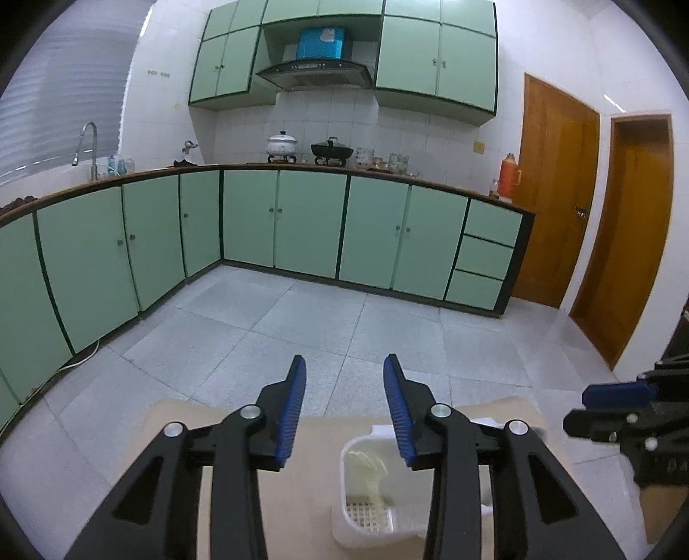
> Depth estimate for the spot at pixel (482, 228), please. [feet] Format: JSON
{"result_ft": 4.5}
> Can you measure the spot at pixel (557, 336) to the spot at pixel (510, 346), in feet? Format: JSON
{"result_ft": 2.0}
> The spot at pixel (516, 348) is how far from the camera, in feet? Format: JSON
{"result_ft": 4.3}
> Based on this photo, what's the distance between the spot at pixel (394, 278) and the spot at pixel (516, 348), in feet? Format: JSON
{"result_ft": 2.9}
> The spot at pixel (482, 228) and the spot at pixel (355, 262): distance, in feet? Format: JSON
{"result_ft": 2.7}
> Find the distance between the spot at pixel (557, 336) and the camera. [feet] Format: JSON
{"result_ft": 4.9}
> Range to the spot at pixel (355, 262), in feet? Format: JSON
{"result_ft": 5.5}
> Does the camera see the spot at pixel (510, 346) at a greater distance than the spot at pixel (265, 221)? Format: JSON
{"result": false}
